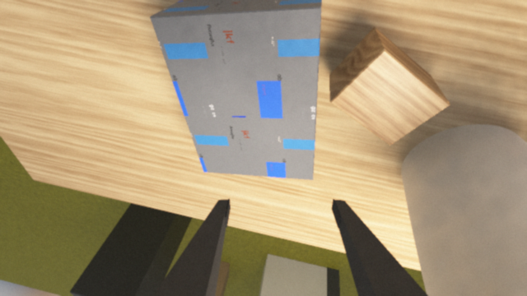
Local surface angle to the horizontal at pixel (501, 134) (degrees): 86
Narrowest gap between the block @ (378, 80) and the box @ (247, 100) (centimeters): 1.0
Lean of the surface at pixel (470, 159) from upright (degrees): 4
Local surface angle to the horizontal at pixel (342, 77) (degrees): 90
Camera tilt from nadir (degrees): 42
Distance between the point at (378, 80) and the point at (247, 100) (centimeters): 9.9
